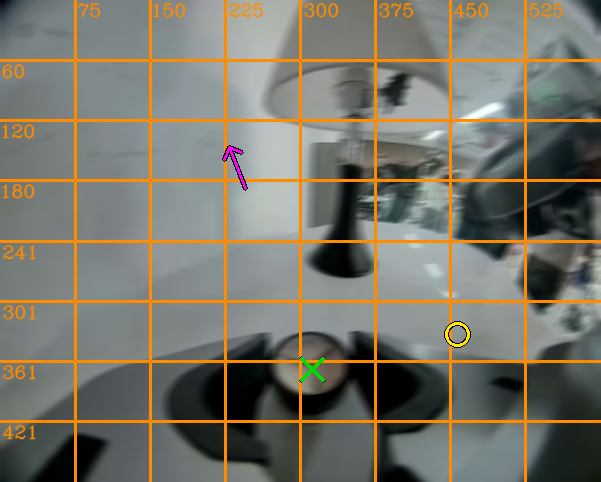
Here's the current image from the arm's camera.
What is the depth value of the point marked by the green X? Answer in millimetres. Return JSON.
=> {"answer_mm": 80}
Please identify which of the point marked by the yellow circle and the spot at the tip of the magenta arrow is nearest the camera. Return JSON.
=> {"answer": "point marked by the yellow circle"}
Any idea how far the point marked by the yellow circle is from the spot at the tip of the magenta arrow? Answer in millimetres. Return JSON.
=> {"answer_mm": 454}
